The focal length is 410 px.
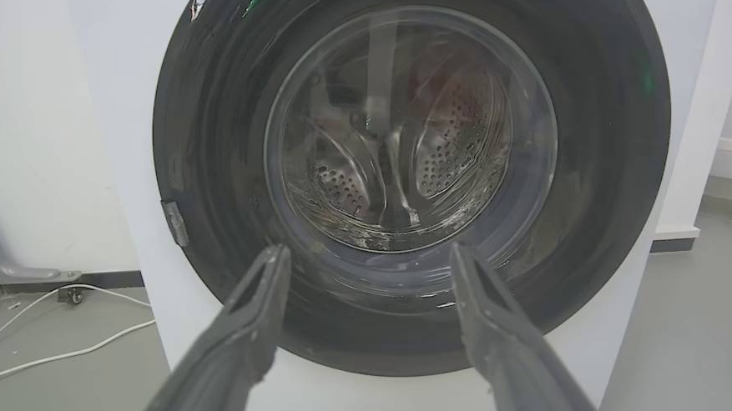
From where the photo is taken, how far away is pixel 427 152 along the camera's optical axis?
0.478 meters

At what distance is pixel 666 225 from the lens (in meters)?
1.171

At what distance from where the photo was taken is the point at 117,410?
747 mm

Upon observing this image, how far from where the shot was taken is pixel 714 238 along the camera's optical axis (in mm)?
1264

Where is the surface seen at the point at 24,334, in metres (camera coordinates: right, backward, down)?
(-0.825, -0.969, 0.312)

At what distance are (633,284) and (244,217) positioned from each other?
0.485 metres

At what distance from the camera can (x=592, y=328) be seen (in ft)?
1.745

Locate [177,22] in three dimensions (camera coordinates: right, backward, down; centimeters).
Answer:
(-16.8, -37.7, -16.3)

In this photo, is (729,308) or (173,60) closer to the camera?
(173,60)

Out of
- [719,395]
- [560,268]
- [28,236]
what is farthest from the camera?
[28,236]

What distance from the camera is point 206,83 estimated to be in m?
0.374

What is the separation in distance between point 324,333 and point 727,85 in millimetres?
1233

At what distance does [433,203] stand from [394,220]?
5.2cm

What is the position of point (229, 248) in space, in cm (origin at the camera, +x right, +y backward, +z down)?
(-14.2, -43.0, 4.5)

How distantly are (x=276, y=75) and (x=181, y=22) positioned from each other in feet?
0.287

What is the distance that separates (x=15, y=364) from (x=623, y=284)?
118.6 centimetres

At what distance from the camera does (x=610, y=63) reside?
364mm

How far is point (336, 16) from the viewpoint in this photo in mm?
376

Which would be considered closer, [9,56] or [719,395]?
[719,395]

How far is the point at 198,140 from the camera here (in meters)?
0.391

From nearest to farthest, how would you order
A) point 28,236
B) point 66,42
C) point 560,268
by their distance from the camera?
1. point 560,268
2. point 66,42
3. point 28,236

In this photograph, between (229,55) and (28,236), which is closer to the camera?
(229,55)

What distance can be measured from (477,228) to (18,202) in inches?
44.75
